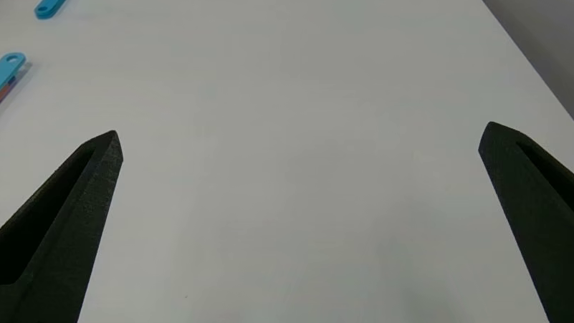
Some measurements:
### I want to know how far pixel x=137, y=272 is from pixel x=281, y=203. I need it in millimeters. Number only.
94

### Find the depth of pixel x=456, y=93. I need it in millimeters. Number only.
382

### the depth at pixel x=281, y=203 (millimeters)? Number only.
290

